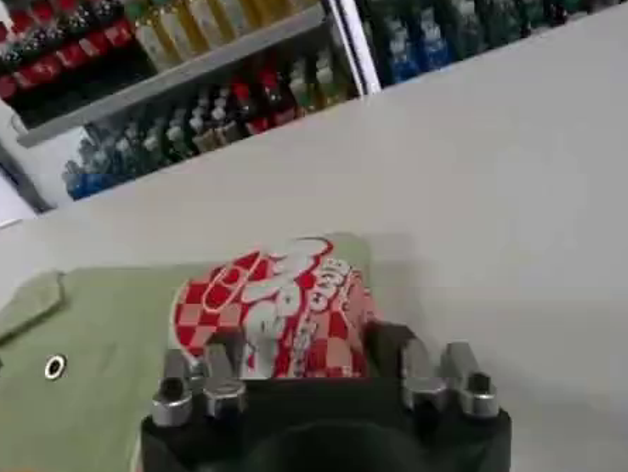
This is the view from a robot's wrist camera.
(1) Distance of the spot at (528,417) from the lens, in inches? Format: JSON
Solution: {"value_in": 7.2}
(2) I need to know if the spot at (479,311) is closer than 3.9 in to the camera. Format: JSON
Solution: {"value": false}
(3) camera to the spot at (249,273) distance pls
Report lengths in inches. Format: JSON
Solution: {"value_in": 9.4}
